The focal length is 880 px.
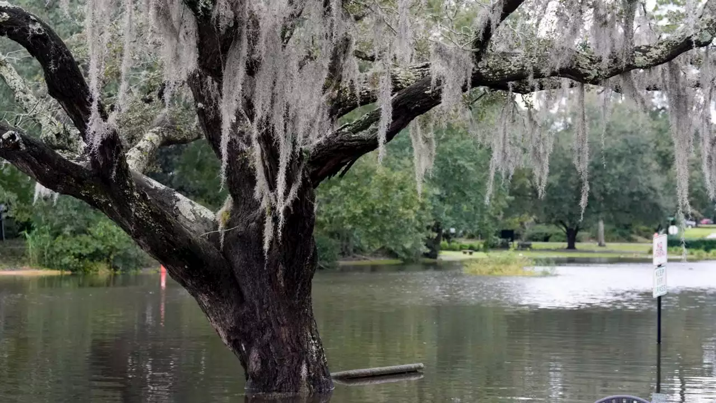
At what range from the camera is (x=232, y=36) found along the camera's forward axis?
8086mm

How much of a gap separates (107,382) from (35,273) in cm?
2423

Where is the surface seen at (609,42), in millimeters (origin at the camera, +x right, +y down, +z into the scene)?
(2559, -1620, 8945)

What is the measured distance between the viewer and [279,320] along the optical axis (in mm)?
9539

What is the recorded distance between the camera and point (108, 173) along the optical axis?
8.57 metres

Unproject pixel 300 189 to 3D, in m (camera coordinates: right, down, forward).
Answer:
(-0.60, -0.13, 9.16)

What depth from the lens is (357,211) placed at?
129ft

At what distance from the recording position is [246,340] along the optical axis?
9664 mm

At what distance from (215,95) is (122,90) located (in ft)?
4.50

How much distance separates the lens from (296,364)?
9641 millimetres

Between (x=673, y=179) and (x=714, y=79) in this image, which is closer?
(x=714, y=79)

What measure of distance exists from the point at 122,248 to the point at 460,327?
21188 mm

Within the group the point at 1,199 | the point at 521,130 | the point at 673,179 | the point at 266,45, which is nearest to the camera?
the point at 266,45

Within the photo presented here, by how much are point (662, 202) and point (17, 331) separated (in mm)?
48968

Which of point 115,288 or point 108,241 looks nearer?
point 115,288

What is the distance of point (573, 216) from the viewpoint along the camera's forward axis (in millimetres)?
60750

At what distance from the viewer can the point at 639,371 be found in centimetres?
1205

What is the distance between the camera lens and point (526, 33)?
9805 mm

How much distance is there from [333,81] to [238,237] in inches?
78.6

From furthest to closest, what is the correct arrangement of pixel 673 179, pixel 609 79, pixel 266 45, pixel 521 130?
pixel 673 179 > pixel 521 130 > pixel 609 79 > pixel 266 45

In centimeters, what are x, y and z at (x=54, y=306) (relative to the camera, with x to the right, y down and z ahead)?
(-729, 252, 2112)

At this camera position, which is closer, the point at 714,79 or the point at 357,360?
the point at 714,79

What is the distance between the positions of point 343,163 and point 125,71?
269 centimetres
